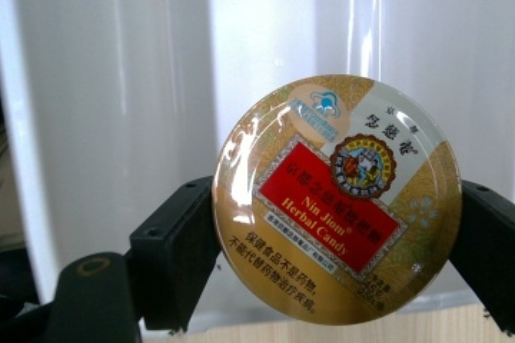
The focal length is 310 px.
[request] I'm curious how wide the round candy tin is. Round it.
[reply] approx. 7cm
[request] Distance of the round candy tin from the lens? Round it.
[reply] approx. 8cm
